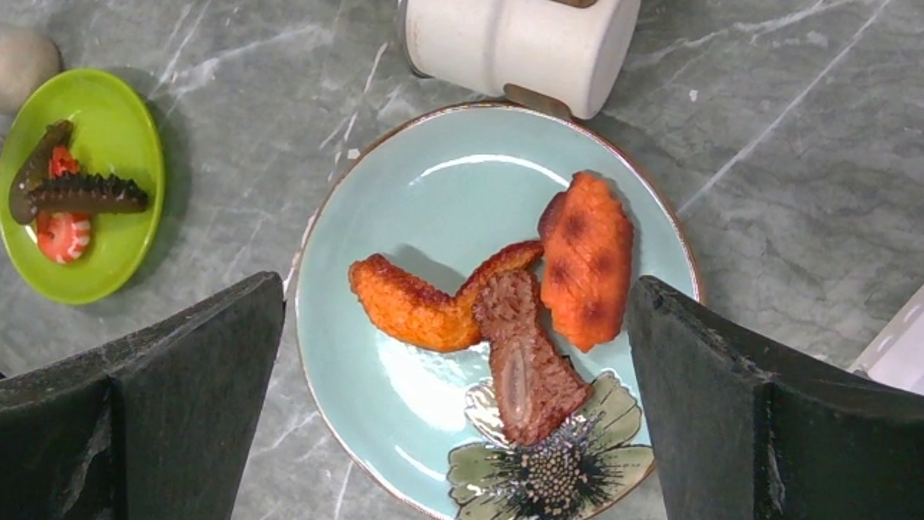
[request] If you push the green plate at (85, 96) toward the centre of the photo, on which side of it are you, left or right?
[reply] left
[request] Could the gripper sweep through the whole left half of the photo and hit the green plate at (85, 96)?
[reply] yes
